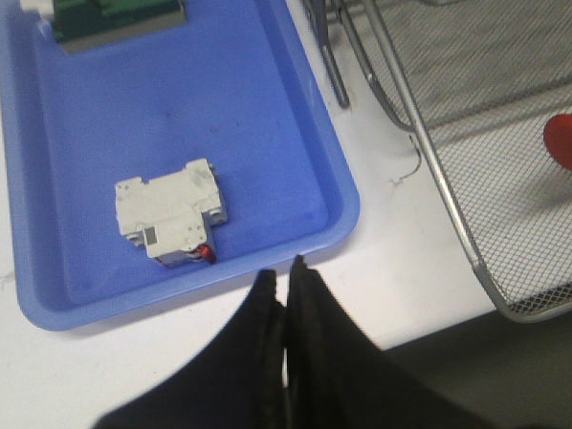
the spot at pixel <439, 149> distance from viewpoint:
0.390 m
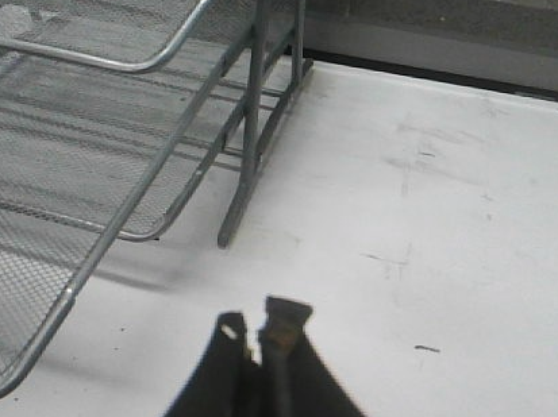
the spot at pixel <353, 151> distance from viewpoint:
0.582 m
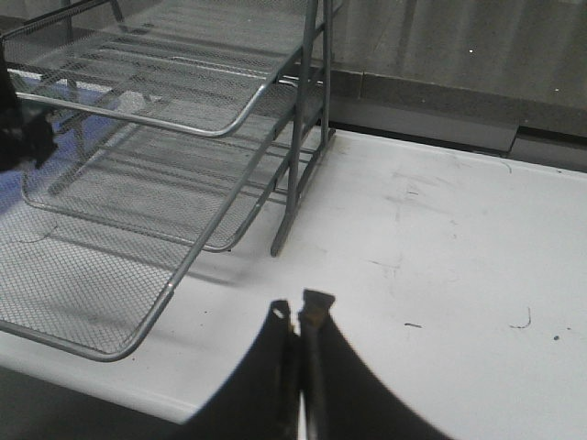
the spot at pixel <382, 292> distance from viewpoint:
0.447 m
